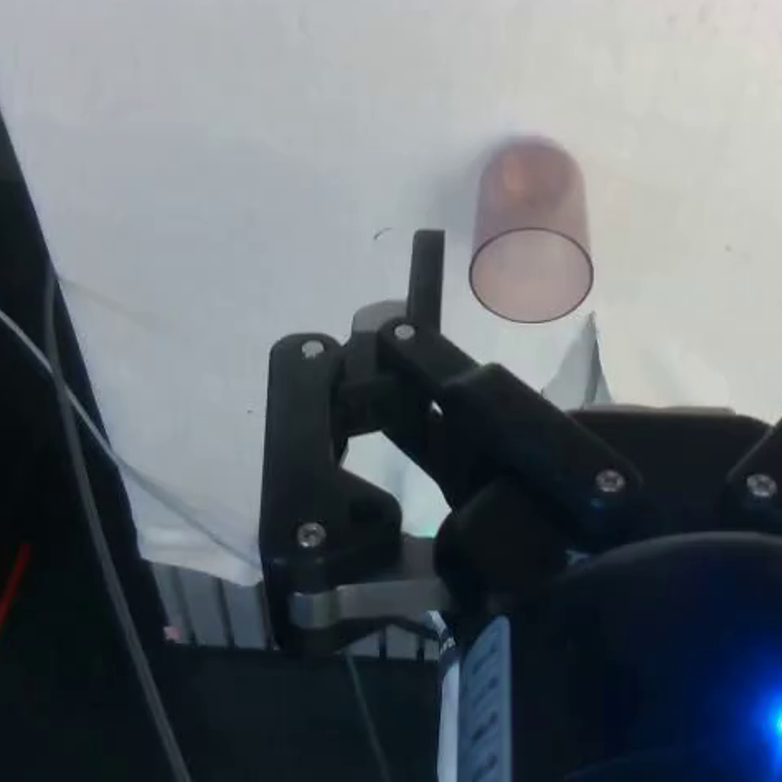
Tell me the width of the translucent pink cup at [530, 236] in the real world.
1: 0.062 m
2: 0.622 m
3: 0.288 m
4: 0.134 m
1
